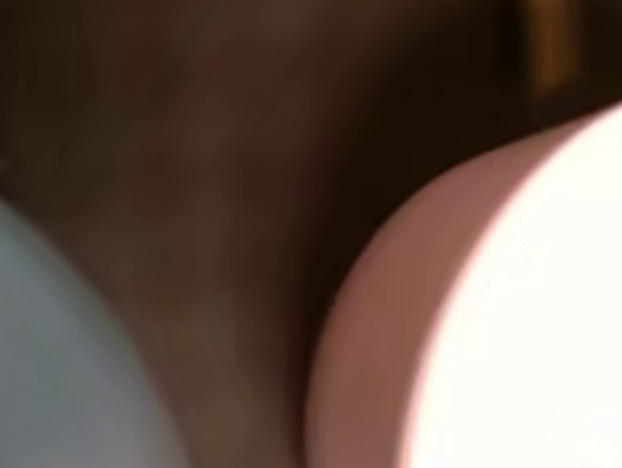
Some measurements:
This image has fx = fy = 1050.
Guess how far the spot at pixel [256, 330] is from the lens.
7.4 inches.
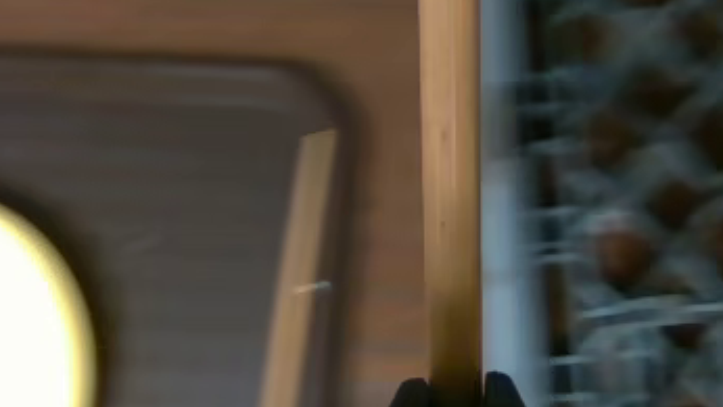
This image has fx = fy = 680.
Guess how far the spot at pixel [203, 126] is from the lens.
13.7 inches.
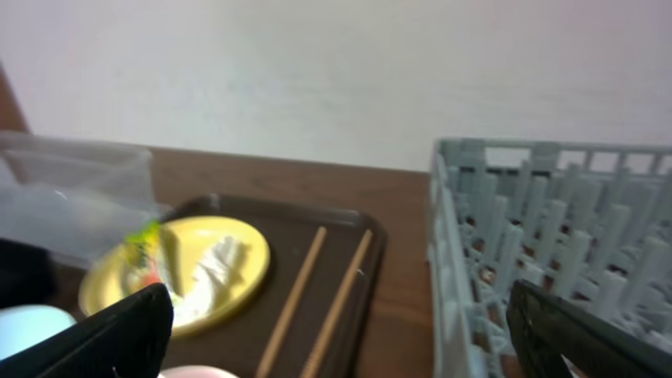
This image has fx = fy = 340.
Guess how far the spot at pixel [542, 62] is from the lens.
19.2 inches.
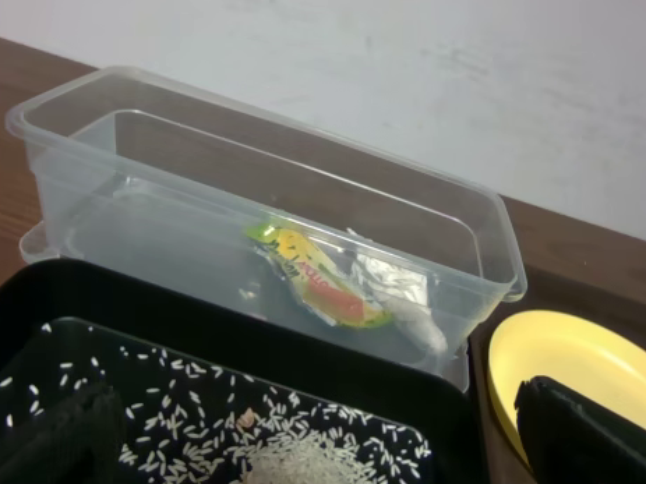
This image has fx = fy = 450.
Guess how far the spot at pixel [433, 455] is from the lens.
10.6 inches.
